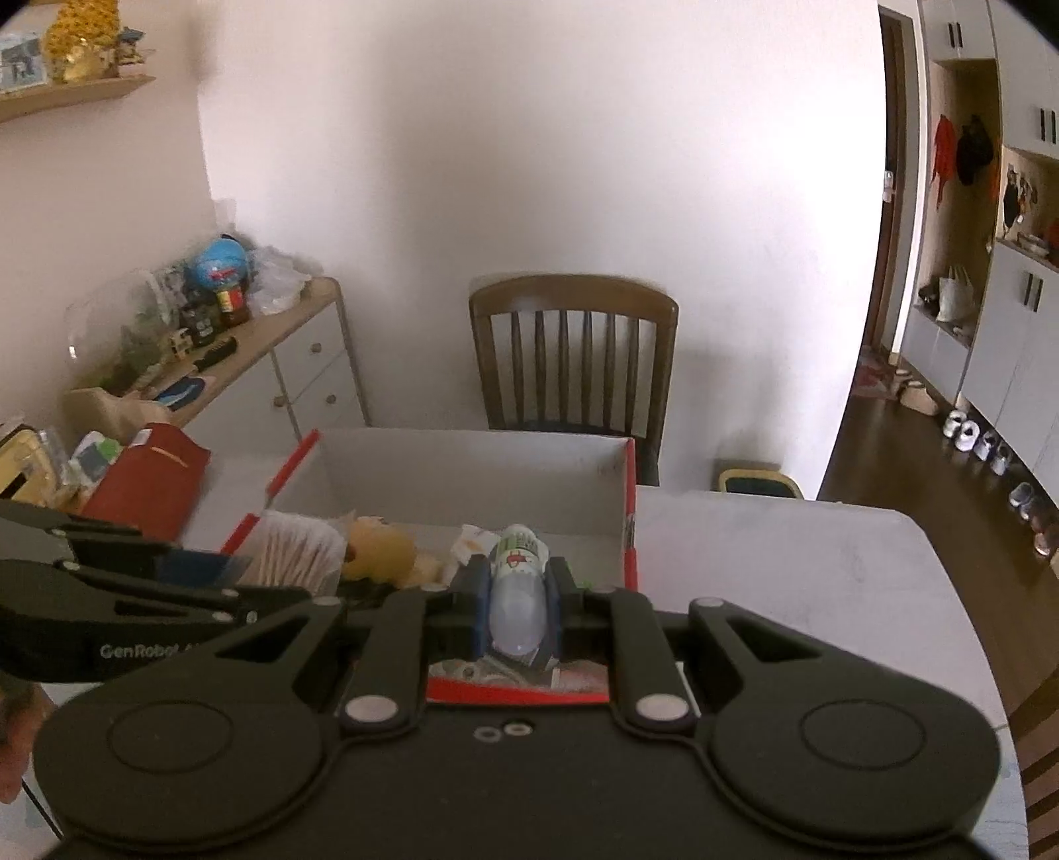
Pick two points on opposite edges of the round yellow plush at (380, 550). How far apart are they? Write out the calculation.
Actual span ≈ 4.2 cm
Edge pixels: (375, 581), (386, 523)
Span in pixels = √((386 - 375)² + (581 - 523)²) = 59 px
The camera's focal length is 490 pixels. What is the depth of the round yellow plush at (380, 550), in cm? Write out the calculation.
Distance from the camera = focal length · actual span / span in pixels = 490 · 4.2 / 59 = 34.9 cm
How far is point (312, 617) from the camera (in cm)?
8.1
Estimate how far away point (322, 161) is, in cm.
90.9
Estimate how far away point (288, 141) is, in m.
0.881
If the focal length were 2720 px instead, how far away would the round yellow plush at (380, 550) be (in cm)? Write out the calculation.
Distance from the camera = focal length · actual span / span in pixels = 2720 · 4.2 / 59 = 193.6 cm
